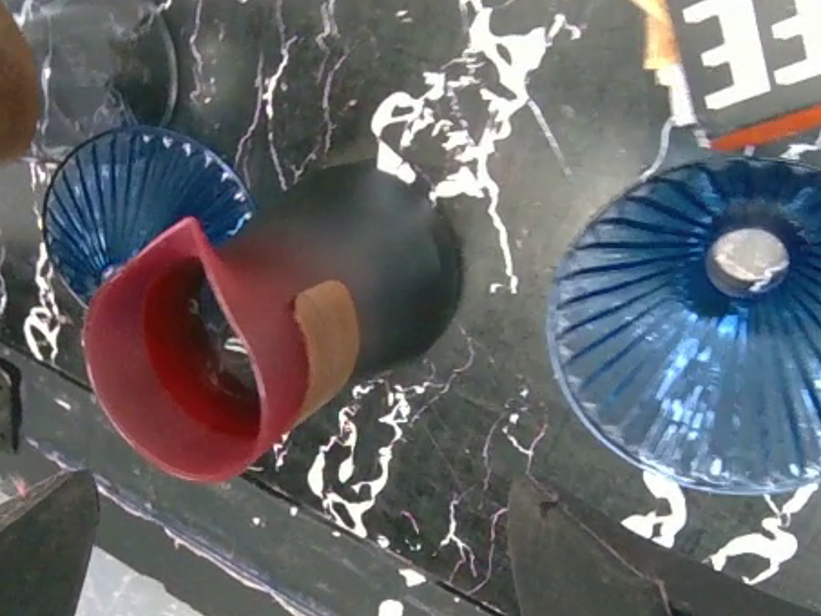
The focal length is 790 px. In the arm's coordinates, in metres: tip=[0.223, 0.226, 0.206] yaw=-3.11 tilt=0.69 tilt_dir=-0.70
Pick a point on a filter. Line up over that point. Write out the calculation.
Filter: pixel (749, 294)
Where the gripper would land: (572, 262)
Error right in the image: about 0.062 m
Error up in the image: about -0.003 m
Image right, in the arm's axes = (cos(yaw), sin(yaw)) = (cos(-3.11), sin(-3.11)) = (-1.000, -0.032)
Image up, in the arm's axes = (-sin(yaw), cos(yaw)) = (0.032, -1.000)
Move = error right * image right + error up * image up = 0.062 * (-1.000, -0.032) + (-0.003) * (0.032, -1.000) = (-0.062, 0.001) m
New position = tip + move = (0.223, 0.226) + (-0.062, 0.001) = (0.161, 0.227) m
Length of the move = sqrt((-0.062)^2 + 0.001^2) = 0.062 m
Lined up before the move (within 0.02 m)? 0.062 >= 0.02, so no
